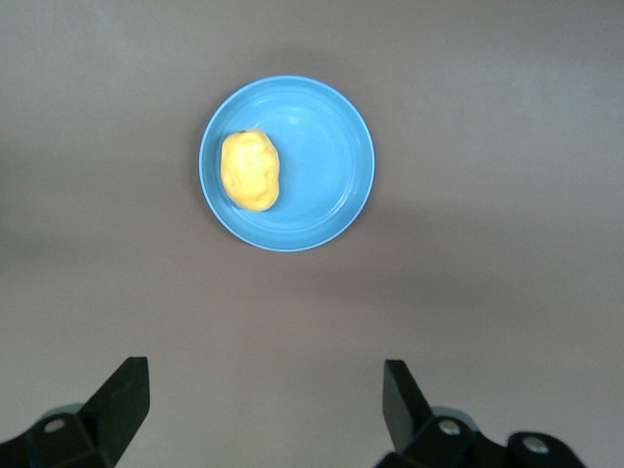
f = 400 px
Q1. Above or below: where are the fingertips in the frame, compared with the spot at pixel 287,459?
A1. In the frame, the fingertips are above the spot at pixel 287,459.

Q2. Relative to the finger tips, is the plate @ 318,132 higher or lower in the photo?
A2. The plate @ 318,132 is higher in the photo.

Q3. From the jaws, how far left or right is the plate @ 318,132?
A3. My estimate is 3.9 centimetres to the right.

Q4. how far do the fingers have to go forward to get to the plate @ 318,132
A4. 32.0 centimetres from the fingertips.

